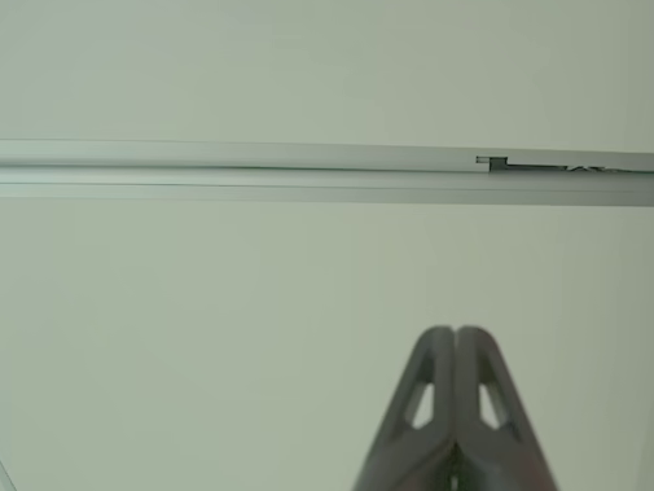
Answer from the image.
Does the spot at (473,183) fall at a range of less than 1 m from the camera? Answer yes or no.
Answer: Yes.
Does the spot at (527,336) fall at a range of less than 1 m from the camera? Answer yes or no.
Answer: Yes.
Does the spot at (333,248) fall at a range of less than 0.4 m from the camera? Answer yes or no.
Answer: No.
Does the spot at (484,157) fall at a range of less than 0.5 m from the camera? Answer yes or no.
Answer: No.
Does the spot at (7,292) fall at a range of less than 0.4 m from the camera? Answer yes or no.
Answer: No.
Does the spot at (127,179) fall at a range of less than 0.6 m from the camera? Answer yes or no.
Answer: No.
